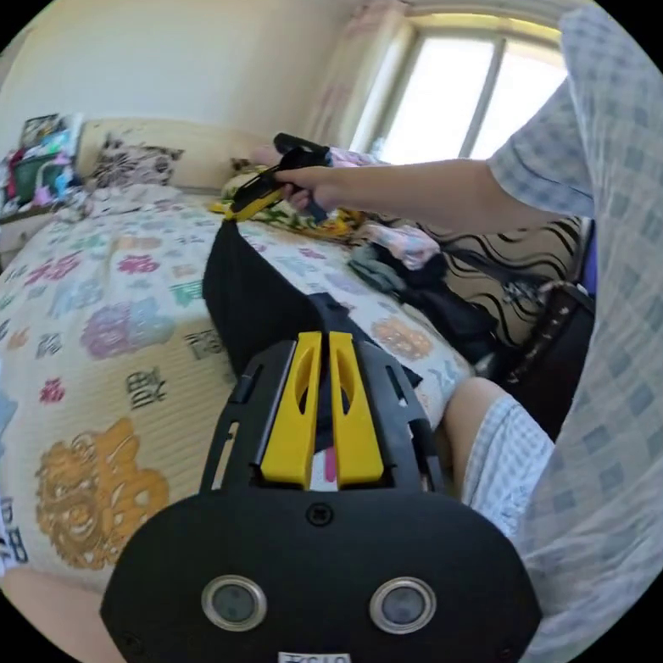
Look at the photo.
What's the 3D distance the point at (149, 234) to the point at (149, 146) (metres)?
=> 1.063 metres
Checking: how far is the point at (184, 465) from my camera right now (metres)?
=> 0.213 metres
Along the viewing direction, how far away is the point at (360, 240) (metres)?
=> 1.162 metres
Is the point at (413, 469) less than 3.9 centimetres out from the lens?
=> no
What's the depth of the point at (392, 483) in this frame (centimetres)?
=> 5.8 centimetres
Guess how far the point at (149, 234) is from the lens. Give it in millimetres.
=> 661 millimetres
